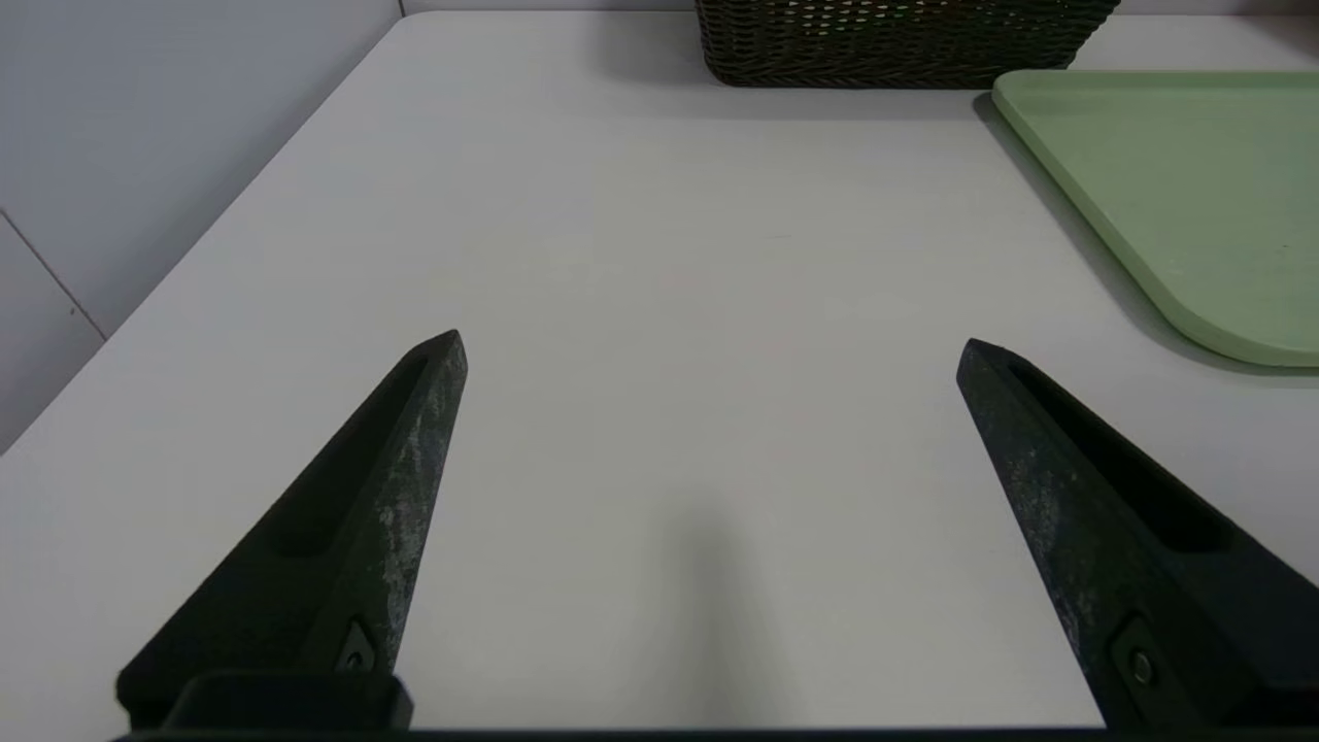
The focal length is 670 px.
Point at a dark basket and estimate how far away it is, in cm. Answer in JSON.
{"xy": [885, 46], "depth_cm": 40.7}
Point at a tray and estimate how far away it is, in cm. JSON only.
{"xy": [1185, 186], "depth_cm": 33.9}
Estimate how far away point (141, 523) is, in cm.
20.3
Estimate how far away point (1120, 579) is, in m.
0.08
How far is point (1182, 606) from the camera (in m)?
0.07
